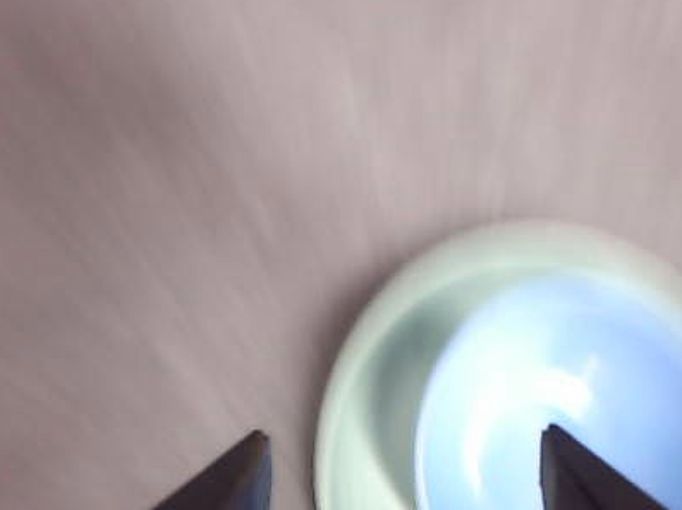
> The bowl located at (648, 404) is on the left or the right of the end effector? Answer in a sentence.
The answer is right.
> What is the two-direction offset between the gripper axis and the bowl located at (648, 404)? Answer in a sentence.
The gripper should go 10.9 cm to the right and 11.5 cm down.
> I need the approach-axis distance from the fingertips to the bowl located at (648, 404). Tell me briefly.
20.8 cm.
